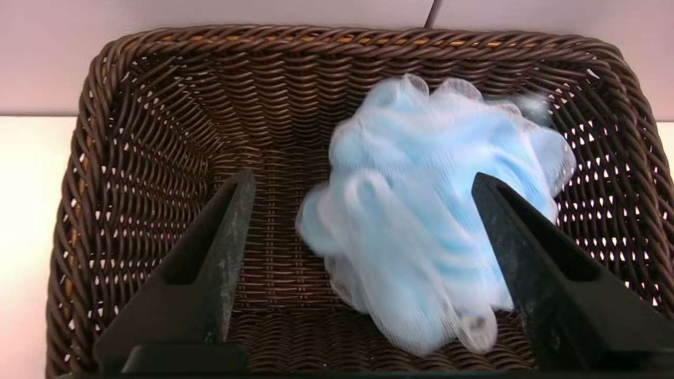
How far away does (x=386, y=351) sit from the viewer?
19.6cm

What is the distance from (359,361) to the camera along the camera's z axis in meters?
0.19

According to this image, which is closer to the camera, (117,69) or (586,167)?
(117,69)

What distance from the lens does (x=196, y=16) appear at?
18.5cm

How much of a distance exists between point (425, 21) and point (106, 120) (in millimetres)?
180

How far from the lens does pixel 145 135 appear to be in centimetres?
20.4

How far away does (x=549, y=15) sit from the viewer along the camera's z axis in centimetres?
18.5

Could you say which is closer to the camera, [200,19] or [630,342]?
[630,342]

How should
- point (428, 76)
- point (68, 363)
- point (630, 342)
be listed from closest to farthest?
point (630, 342)
point (68, 363)
point (428, 76)

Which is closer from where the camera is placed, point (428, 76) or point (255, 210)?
point (428, 76)

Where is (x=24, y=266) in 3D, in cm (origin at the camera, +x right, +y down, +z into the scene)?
(-23.6, 5.7, 25.4)

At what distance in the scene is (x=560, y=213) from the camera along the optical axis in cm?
22.7

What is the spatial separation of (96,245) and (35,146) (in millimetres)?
186

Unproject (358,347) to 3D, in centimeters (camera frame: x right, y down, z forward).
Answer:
(1.3, 9.2, 20.1)

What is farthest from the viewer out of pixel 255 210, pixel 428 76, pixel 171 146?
pixel 255 210

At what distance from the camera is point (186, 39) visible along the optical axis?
0.19m

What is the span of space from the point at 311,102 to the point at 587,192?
18.3 centimetres

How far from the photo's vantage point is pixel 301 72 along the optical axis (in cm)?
20.4

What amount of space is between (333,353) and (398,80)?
0.17 metres

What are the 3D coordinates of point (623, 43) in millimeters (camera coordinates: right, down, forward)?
(175, -91, 206)

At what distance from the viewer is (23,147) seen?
0.28 meters

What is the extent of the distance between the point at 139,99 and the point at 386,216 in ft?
0.51

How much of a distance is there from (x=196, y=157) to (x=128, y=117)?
66mm
